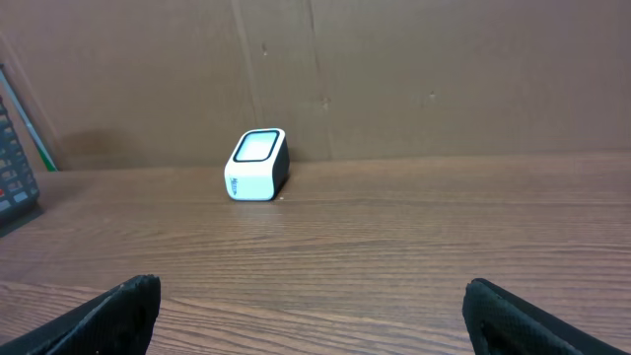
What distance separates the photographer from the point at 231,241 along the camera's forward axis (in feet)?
1.480

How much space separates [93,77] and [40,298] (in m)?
0.520

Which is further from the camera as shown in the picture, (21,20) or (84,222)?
(21,20)

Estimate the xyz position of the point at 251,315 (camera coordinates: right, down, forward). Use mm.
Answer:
(-62, 142, 326)

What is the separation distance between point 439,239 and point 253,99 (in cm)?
43.9

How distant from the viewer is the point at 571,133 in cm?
52.0

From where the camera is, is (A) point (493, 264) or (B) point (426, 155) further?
(B) point (426, 155)

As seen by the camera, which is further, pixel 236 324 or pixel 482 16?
pixel 482 16

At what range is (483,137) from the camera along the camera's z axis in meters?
0.558

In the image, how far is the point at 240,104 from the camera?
0.654 metres

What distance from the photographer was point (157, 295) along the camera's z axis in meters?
0.096

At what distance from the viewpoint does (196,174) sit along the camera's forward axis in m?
0.701

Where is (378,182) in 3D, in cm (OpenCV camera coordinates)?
(11.0, 1.1, 54.0)

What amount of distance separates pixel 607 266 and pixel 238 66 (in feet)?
2.009

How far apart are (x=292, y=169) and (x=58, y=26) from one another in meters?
0.596

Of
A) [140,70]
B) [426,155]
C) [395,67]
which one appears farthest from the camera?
[140,70]

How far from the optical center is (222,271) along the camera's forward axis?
394 millimetres

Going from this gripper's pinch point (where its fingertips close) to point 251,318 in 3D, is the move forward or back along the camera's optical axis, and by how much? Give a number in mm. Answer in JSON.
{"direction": "forward", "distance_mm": 228}

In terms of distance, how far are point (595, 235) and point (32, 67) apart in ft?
3.639

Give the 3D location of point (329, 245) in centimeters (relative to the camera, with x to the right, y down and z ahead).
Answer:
(2.2, 8.8, 40.8)

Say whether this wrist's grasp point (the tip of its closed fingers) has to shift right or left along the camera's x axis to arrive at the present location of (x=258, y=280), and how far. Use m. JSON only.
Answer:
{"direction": "left", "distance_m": 0.062}

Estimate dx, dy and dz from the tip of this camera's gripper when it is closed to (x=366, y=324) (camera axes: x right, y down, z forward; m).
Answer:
(0.050, 0.103, 0.200)

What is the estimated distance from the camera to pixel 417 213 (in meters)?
0.442

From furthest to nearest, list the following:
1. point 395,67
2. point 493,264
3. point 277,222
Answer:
point 395,67
point 277,222
point 493,264

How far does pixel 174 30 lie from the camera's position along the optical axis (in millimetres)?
621

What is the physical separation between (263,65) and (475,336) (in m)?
0.593

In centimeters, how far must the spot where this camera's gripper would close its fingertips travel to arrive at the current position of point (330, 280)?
27.0
